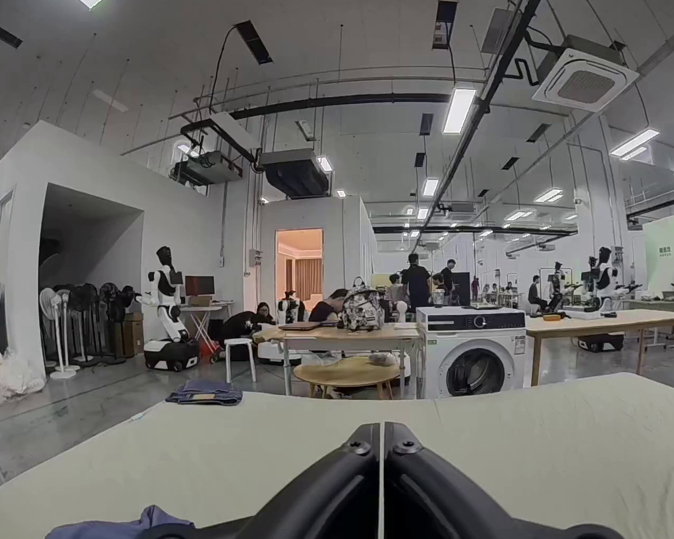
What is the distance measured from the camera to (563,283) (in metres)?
5.543

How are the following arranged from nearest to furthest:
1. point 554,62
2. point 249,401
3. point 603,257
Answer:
point 249,401 → point 554,62 → point 603,257

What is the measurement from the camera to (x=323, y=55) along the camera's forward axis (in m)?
4.793

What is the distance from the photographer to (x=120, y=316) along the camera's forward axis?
12.054ft

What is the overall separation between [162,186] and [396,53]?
4.879 m

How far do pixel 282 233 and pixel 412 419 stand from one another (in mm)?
6643

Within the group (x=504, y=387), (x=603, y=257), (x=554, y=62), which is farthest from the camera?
(x=603, y=257)

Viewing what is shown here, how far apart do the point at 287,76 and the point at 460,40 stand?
3318mm

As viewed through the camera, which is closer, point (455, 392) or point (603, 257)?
point (455, 392)

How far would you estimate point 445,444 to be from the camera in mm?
683

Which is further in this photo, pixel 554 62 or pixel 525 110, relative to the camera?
pixel 525 110

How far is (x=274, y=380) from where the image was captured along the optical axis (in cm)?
329.1

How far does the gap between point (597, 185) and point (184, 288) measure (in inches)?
355.31

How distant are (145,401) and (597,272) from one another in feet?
19.415

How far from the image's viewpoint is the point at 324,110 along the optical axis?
6.741 m

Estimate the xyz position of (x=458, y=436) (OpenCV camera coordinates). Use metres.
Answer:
(0.335, 0.476, 0.717)

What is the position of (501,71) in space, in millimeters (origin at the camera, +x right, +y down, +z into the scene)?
(1955, -2564, 2884)

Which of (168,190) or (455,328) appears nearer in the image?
(455,328)

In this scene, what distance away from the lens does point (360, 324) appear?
1.821m

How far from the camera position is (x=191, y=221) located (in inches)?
225.85

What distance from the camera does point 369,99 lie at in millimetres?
3987

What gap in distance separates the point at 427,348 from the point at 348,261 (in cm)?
522.7

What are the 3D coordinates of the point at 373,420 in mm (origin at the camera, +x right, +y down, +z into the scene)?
(109, 488, 886)
